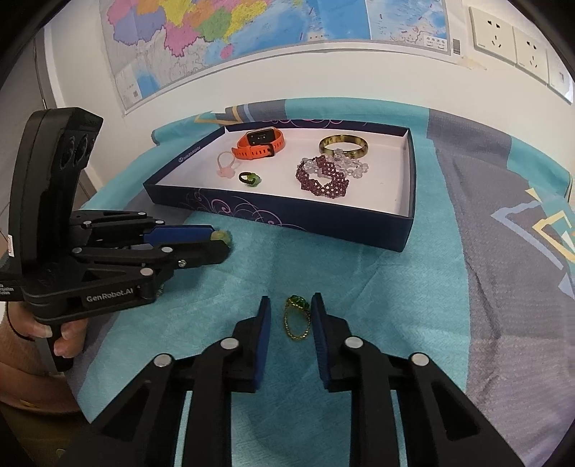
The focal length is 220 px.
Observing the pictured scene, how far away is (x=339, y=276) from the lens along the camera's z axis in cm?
13.7

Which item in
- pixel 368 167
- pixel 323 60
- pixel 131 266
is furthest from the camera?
pixel 323 60

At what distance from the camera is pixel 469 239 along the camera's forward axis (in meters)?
0.133

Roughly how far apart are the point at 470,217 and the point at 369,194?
10.0 centimetres

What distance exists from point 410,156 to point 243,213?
173 mm

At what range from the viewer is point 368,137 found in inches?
9.78

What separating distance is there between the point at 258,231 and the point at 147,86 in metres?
0.627

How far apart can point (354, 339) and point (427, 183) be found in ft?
0.622

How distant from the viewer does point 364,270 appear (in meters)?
0.137

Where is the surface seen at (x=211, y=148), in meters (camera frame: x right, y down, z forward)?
(-0.125, -0.161, 0.313)

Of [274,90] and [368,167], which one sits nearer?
[368,167]

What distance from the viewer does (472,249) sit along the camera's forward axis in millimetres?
127

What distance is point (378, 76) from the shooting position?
0.256 metres

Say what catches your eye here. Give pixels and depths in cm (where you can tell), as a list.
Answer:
- green stone (298,316): 12.4 cm
- map (234,32)

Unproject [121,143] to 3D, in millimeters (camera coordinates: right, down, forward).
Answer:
(-681, -425, 626)

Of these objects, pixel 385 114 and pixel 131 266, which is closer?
pixel 131 266

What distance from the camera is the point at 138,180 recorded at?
334 millimetres

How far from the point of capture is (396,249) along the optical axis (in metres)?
0.139
